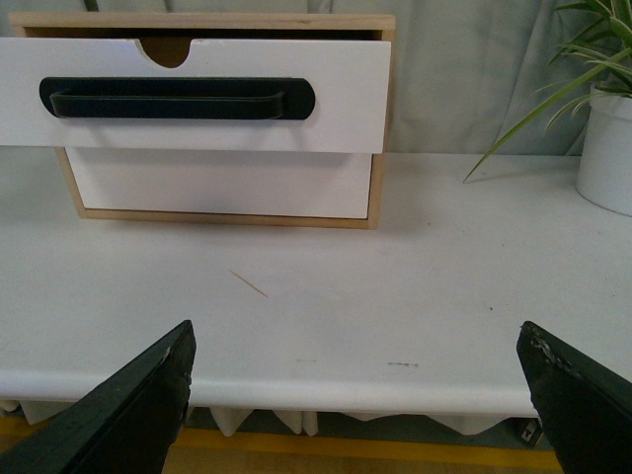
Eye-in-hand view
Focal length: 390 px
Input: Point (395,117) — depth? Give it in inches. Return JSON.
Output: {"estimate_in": 24.6}
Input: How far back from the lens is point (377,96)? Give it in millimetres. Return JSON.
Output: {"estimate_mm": 280}
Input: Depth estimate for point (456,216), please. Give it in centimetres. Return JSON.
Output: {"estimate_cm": 46.6}
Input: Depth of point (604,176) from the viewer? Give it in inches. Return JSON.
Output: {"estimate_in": 18.8}
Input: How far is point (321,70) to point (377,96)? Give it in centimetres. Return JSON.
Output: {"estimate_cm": 4.4}
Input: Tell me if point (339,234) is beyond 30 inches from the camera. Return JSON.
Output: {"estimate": false}
